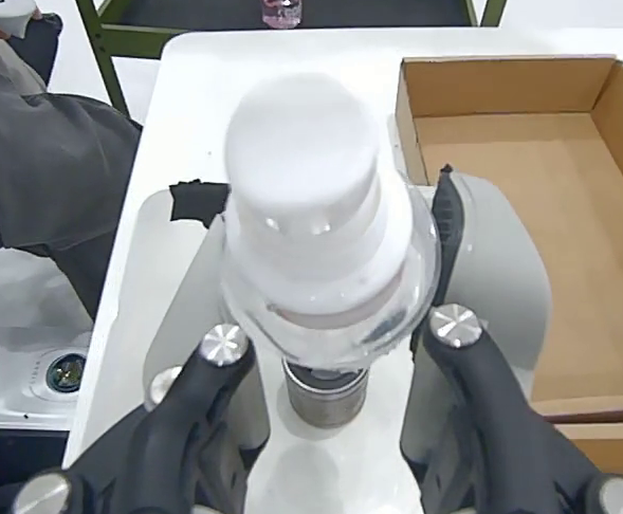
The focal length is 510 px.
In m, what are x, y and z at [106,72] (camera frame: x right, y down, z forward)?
(-0.363, -0.323, 0.888)

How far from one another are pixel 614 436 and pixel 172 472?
0.866ft

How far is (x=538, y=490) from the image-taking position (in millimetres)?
66

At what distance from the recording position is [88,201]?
52.6cm

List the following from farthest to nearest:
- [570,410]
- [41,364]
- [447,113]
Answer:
[41,364], [447,113], [570,410]

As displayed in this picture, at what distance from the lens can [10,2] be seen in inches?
22.98

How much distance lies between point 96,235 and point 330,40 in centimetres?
34.0

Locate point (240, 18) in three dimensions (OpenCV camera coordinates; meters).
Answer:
(-0.140, -0.448, 0.928)

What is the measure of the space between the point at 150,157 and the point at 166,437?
1.440 feet

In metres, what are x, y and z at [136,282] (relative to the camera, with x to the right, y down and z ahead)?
(-0.099, 0.014, 0.295)

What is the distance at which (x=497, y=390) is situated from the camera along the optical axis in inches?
3.11

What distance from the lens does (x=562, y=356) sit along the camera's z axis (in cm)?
34.9

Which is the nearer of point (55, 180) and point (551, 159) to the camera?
point (551, 159)

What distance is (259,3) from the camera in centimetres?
95.6

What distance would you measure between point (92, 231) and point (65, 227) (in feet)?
0.102

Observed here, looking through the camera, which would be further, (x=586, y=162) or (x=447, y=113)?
(x=447, y=113)

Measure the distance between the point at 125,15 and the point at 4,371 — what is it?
2.142 ft

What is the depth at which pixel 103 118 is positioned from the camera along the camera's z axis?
1.879 feet

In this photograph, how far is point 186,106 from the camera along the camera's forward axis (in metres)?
0.518

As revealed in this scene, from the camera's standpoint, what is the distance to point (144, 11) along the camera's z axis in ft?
3.088

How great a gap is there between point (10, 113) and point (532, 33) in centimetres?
56.8

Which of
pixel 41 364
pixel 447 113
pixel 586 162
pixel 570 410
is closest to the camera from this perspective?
pixel 570 410
